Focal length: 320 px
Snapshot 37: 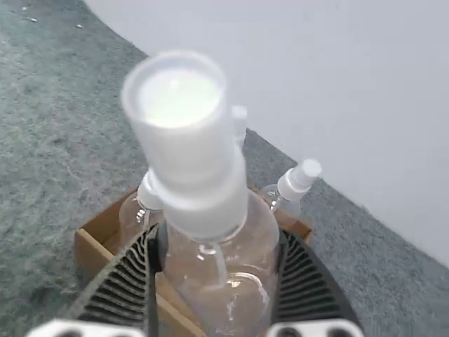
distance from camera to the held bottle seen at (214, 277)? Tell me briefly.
The held bottle seen at (214, 277) sits about 10.5cm away.
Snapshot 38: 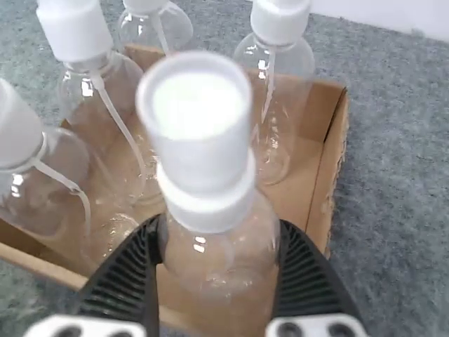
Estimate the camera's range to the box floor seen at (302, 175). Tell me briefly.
Maybe 21.4cm.
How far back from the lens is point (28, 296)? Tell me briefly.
About 18.7cm.
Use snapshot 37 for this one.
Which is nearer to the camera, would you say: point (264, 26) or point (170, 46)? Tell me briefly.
Point (264, 26) is nearer.
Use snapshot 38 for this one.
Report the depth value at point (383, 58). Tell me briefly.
26.2cm from the camera.
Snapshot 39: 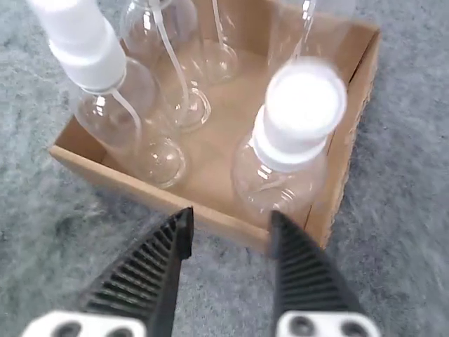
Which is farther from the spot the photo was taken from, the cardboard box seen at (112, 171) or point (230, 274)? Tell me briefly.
Point (230, 274), by depth.
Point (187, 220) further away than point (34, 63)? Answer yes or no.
no
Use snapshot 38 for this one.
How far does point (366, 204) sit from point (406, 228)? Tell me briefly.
Around 2.6cm.
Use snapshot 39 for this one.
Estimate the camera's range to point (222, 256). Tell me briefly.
It's about 20.5cm away.
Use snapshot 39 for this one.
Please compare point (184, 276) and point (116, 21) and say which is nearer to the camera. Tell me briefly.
It looks like point (184, 276) is nearer.
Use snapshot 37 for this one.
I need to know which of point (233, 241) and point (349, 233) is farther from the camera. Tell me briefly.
My answer is point (349, 233).
